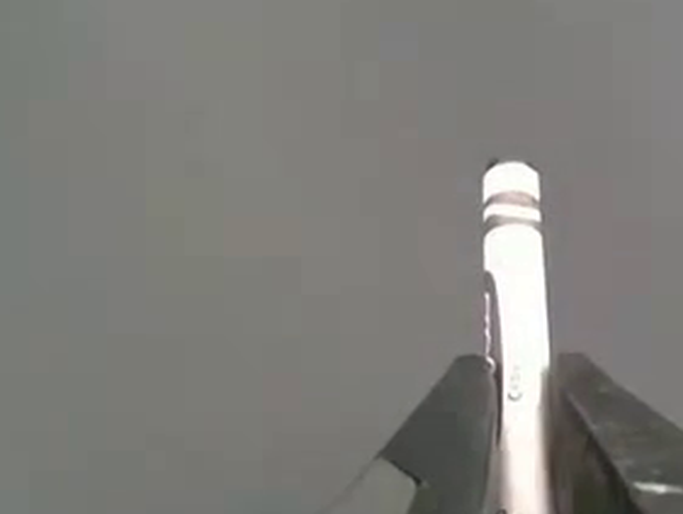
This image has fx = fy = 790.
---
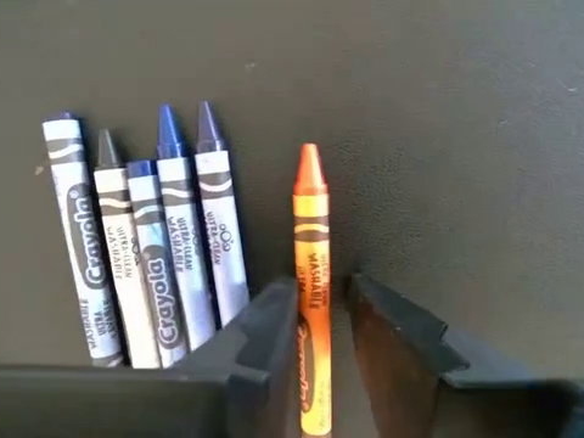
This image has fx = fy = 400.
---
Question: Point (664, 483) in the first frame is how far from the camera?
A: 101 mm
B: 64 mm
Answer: B

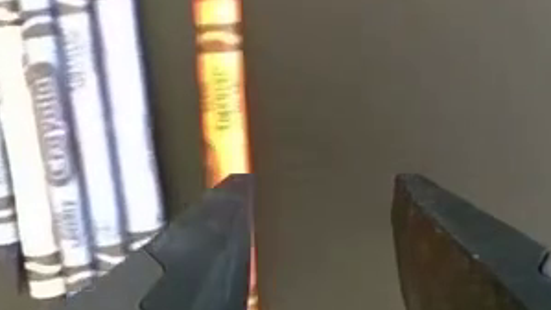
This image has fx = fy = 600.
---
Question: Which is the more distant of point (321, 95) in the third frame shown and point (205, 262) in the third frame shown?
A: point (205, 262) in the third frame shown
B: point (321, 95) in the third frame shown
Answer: B

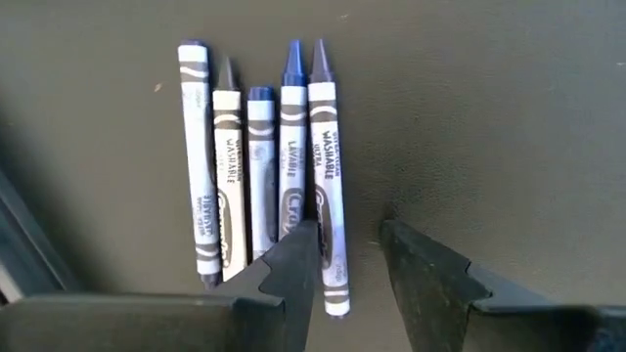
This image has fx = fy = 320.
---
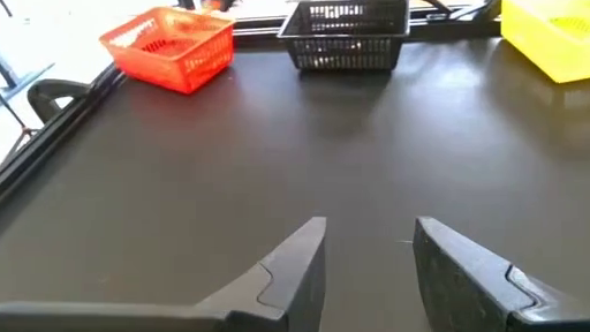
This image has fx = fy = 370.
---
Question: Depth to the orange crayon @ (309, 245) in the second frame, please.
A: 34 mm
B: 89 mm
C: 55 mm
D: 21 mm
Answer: B

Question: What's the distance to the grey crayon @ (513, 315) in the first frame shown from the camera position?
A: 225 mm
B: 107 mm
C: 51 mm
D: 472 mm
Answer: B

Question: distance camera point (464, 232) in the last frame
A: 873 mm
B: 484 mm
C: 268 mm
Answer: C

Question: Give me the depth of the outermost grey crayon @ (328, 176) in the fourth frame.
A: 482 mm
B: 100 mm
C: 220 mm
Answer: B

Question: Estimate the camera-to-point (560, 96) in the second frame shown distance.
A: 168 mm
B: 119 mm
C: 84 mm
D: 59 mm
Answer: C

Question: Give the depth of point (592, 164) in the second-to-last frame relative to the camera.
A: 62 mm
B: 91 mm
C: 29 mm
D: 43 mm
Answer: B

